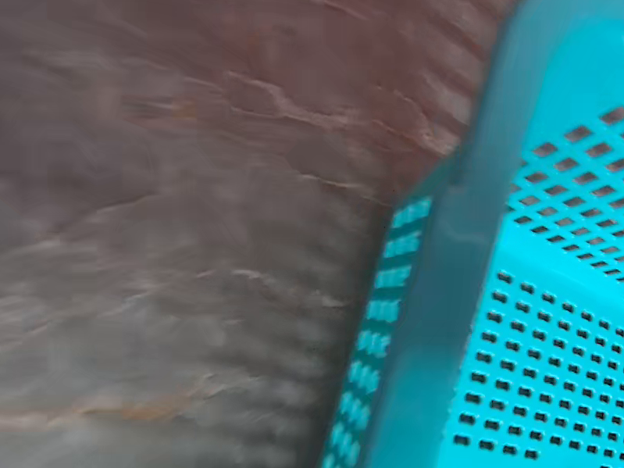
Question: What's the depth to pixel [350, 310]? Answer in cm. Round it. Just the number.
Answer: 21

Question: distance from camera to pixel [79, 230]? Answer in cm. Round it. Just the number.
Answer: 18

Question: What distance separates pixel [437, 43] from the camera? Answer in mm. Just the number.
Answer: 223

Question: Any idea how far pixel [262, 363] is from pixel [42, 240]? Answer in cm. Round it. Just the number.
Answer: 7

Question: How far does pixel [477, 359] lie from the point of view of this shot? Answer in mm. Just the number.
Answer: 219

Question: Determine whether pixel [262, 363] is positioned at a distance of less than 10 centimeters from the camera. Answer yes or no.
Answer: No.

